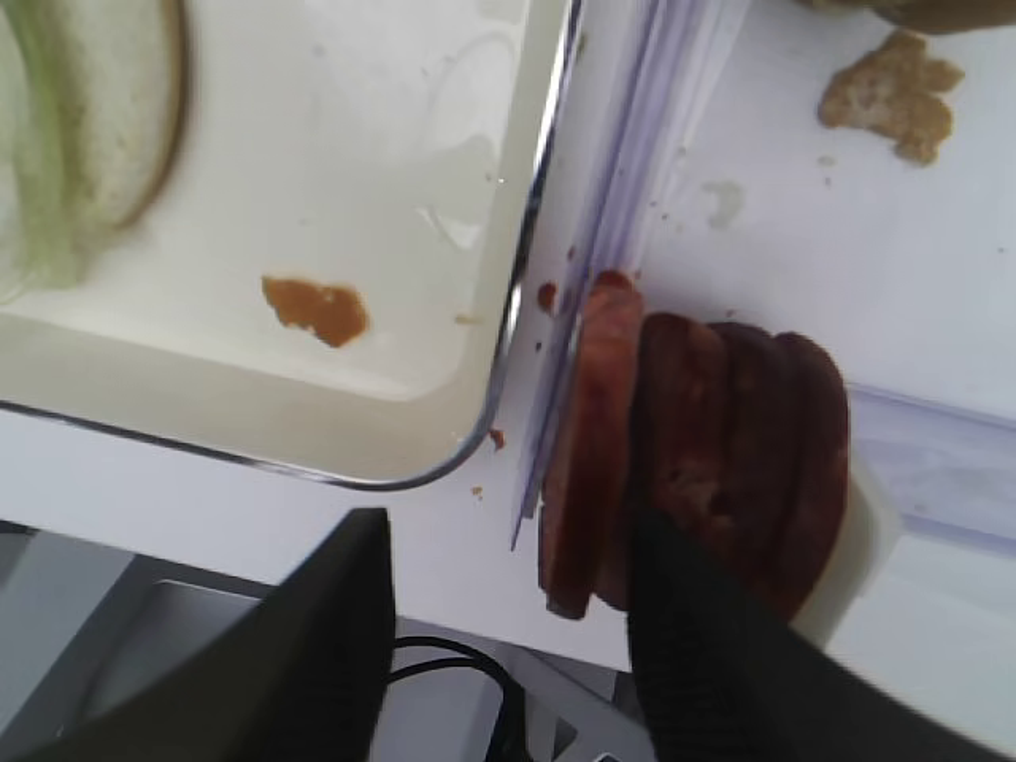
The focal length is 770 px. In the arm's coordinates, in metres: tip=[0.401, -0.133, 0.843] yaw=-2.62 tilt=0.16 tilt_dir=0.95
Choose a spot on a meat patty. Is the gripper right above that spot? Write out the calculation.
Meat patty: at (588, 475)
Where the gripper would land: (555, 360)
Error right in the image ≈ 0.010 m
Error up in the image ≈ 0.014 m (as if seen from straight overhead; perspective puts the point's pixel below the landing spot)
Image right, in the arm's axes = (cos(yaw), sin(yaw)) = (cos(-2.62), sin(-2.62)) = (-0.867, -0.498)
Image up, in the arm's axes = (-sin(yaw), cos(yaw)) = (0.498, -0.867)
Move = error right × image right + error up × image up = 0.010 × (-0.867, -0.498) + 0.014 × (0.498, -0.867) = (-0.002, -0.017) m
New position = tip + move = (0.401, -0.133) + (-0.002, -0.017) = (0.399, -0.150) m
Length of the move = √((-0.002)² + (-0.017)²) = 0.017 m
Lined up (within 0.02 m)? 0.017 < 0.02, so yes
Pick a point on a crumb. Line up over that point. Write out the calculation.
Crumb: at (883, 94)
Where the gripper would land: (555, 360)
Error right in the image ≈ 0.063 m
Error up in the image ≈ 0.063 m
Image right, in the arm's axes = (cos(yaw), sin(yaw)) = (cos(-2.62), sin(-2.62)) = (-0.867, -0.498)
Image up, in the arm's axes = (-sin(yaw), cos(yaw)) = (0.498, -0.867)
Move = error right × image right + error up × image up = 0.063 × (-0.867, -0.498) + 0.063 × (0.498, -0.867) = (-0.023, -0.086) m
New position = tip + move = (0.401, -0.133) + (-0.023, -0.086) = (0.378, -0.219) m
Length of the move = √((-0.023)² + (-0.086)²) = 0.089 m
Lined up already (within 0.02 m)? 0.089 ≥ 0.02, so no
